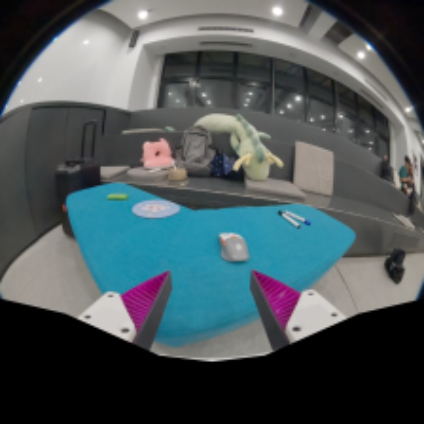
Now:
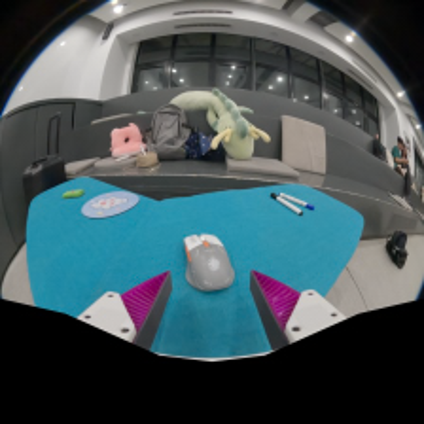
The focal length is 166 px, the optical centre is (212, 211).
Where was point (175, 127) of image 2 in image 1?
[202, 148]
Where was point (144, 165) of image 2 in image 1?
[175, 179]
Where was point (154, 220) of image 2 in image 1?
[195, 223]
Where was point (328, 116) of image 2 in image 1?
[339, 139]
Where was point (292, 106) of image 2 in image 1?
[306, 131]
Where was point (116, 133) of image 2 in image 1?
[148, 146]
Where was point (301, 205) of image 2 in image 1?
[300, 221]
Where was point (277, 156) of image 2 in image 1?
[289, 178]
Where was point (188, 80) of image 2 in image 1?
[211, 98]
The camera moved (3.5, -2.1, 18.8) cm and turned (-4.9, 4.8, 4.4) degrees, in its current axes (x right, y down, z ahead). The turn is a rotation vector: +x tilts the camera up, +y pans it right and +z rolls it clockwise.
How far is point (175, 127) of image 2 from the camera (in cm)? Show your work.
Match in image 1: (202, 148)
Lens distortion: too large to triangulate
Depth by eye ≈ 108.6 cm
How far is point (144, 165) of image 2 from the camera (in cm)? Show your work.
Match in image 1: (175, 179)
Lens distortion: too large to triangulate
Depth by eye ≈ 94.4 cm
